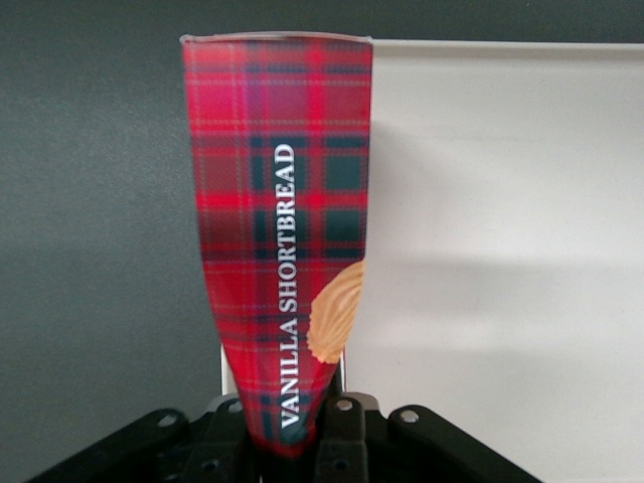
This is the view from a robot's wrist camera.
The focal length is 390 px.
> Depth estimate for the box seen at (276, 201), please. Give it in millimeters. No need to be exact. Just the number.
85
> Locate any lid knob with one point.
Not in view.
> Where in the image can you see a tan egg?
No tan egg in view.
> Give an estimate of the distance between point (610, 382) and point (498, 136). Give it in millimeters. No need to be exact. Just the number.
166
